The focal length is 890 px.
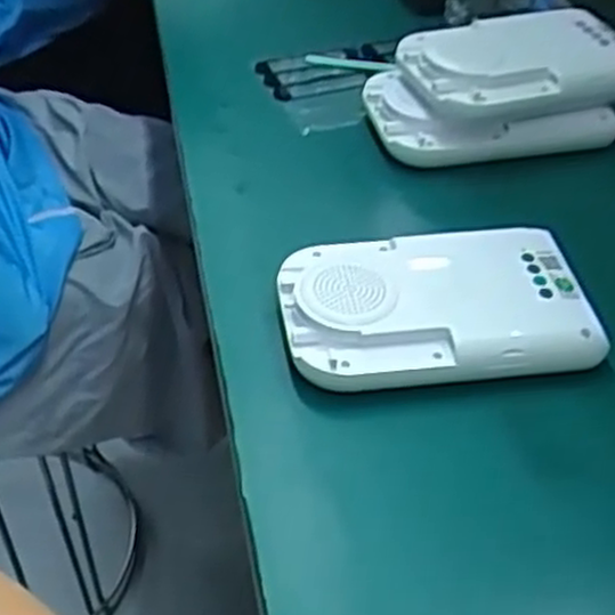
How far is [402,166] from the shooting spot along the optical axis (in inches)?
21.99

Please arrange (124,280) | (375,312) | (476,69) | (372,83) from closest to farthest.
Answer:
1. (375,312)
2. (476,69)
3. (372,83)
4. (124,280)

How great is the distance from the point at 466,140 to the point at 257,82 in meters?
0.169

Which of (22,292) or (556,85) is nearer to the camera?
(556,85)

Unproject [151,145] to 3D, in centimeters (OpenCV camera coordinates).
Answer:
(-14.7, -15.2, 83.7)

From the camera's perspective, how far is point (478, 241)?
471mm

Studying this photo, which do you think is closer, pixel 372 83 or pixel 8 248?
pixel 372 83

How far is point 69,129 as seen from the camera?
825 millimetres

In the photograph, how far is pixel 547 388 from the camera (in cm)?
42.7

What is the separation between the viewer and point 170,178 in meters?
0.808

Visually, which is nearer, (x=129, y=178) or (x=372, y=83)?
(x=372, y=83)

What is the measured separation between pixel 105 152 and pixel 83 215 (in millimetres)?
67

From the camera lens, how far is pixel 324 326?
42.2 cm

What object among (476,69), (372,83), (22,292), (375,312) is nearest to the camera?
(375,312)

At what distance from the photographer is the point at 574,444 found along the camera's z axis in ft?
1.337

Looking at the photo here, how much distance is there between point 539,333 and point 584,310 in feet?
0.097

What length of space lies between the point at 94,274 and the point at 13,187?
10.1 centimetres

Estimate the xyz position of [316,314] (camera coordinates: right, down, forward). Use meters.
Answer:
(0.004, 0.003, 0.426)

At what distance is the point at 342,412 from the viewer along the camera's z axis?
0.422 m

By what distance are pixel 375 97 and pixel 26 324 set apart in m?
0.336

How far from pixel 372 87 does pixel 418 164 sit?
73mm

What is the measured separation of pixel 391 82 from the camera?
585 millimetres

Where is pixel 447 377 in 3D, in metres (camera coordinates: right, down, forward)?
(0.066, 0.033, 0.421)
